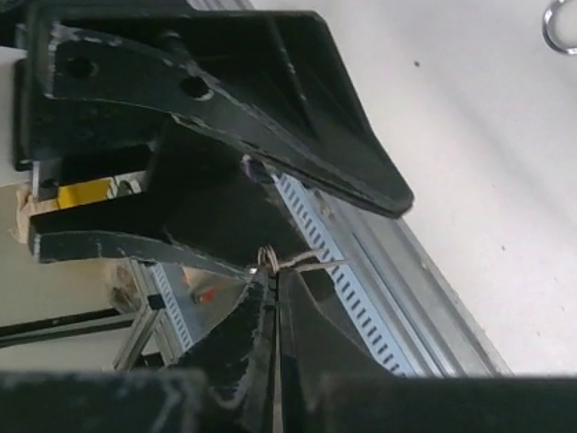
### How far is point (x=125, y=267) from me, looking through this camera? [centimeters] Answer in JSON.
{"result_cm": 271.8}

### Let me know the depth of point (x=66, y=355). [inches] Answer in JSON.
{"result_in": 100.3}

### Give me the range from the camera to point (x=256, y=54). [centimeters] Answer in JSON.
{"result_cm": 18.8}

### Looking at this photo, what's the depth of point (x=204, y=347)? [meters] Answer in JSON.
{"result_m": 0.087}

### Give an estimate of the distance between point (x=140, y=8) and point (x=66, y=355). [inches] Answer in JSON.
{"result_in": 106.2}

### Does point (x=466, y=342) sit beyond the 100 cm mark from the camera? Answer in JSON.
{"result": false}

